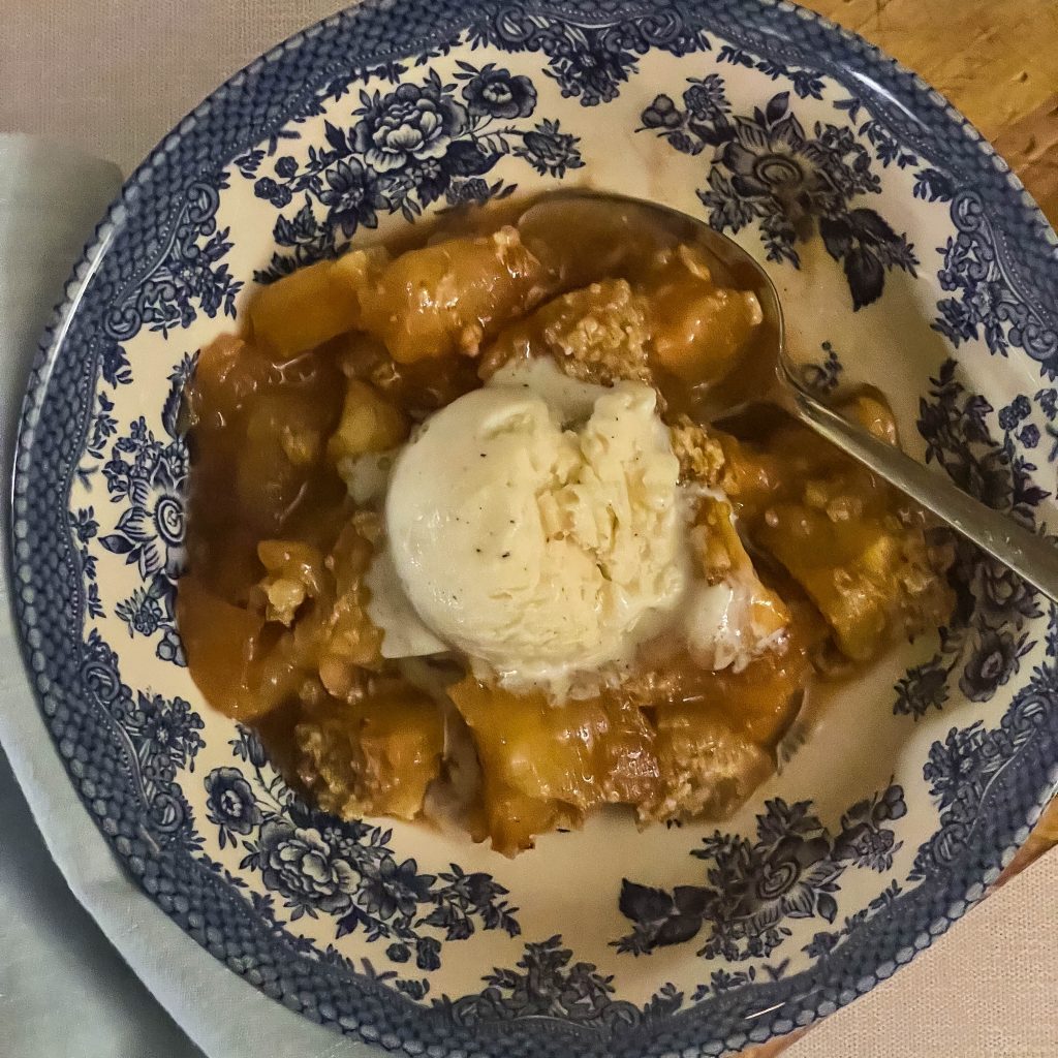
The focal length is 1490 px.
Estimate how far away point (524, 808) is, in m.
0.286
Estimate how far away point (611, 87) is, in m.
0.282
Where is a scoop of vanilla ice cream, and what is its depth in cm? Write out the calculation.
Location: (540, 531)
Edges: (404, 448), (671, 611)
Apparent span = √((671 − 404)² + (611 − 448)²) = 313 px
True span ≈ 5.8 cm
Depth = focal length × true span ÷ apparent span = 1490 × 5.8 ÷ 313 = 27.6 cm
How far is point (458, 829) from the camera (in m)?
0.298
